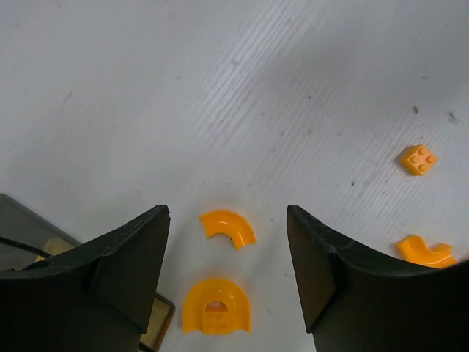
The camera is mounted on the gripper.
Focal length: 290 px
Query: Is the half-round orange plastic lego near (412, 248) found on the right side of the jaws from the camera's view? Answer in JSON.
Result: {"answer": true}
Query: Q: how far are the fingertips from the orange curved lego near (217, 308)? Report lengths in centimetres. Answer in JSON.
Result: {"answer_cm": 9.1}
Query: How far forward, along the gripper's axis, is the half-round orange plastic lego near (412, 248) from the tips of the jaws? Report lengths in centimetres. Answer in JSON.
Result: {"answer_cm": 0.7}
